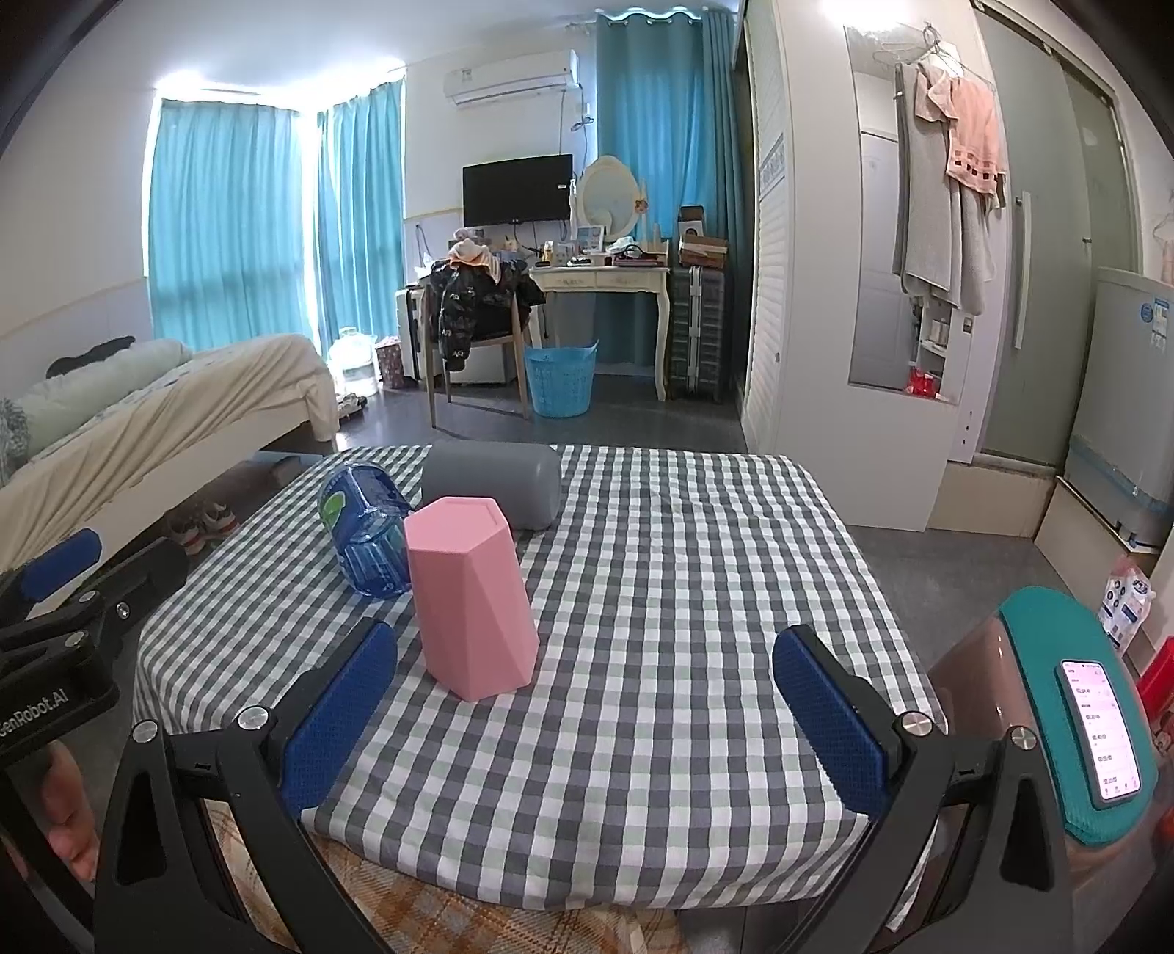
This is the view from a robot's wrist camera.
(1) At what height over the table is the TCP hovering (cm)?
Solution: 11.0 cm
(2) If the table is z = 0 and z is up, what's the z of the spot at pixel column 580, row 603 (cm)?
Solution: 0.0 cm
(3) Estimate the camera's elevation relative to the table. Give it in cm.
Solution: 20.4 cm
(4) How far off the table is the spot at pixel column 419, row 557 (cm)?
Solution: 8.9 cm
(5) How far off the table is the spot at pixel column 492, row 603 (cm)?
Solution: 6.3 cm
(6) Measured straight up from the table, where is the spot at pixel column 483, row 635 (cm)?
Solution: 4.6 cm
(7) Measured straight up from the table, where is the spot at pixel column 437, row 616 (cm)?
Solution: 5.7 cm
